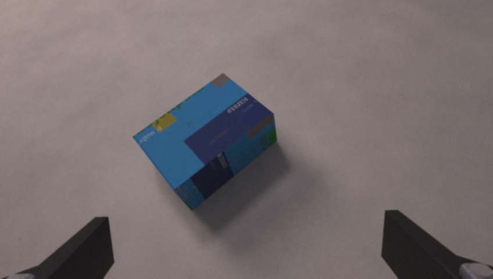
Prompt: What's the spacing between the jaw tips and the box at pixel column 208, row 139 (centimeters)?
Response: 5.4 centimeters

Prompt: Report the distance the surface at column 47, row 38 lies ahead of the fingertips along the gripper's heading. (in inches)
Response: 7.1 inches

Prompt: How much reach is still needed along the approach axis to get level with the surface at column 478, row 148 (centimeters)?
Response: 4.3 centimeters

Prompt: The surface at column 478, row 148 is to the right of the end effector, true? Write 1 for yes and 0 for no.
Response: 1

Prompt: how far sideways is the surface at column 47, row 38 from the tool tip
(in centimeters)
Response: left 17.9 centimeters

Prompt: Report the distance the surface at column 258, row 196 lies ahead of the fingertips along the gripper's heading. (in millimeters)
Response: 42 millimeters

